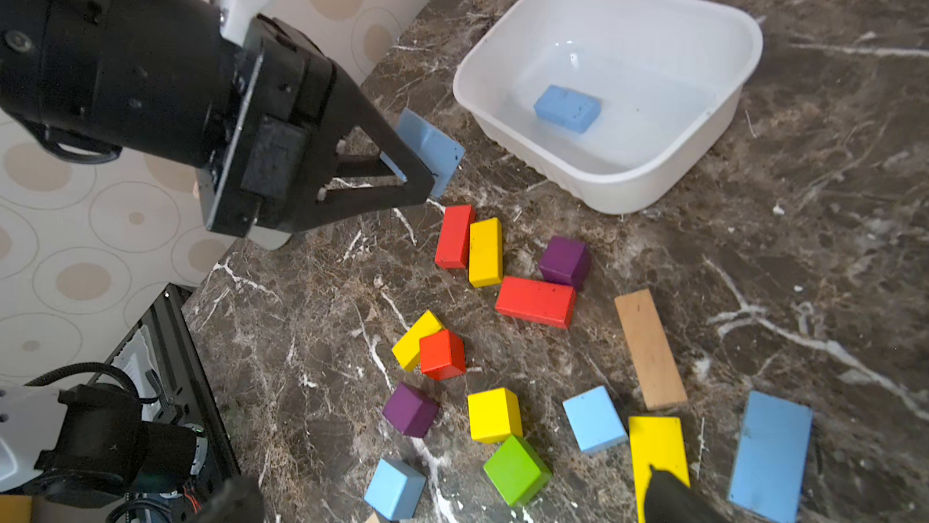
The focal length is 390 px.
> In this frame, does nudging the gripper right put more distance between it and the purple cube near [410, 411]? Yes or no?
yes
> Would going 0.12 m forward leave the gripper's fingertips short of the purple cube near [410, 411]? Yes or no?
yes
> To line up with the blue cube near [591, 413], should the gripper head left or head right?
right
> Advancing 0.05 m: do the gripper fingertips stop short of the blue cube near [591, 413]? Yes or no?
yes
